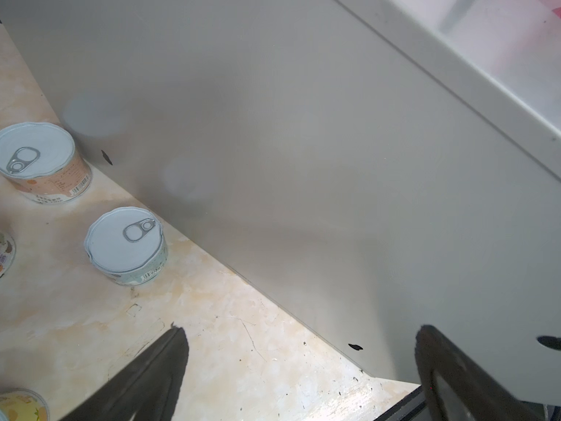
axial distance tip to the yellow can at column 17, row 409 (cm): 6
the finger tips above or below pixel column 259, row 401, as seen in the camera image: above
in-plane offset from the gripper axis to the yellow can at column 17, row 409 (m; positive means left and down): 0.24, 0.16
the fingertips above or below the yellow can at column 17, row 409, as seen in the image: above
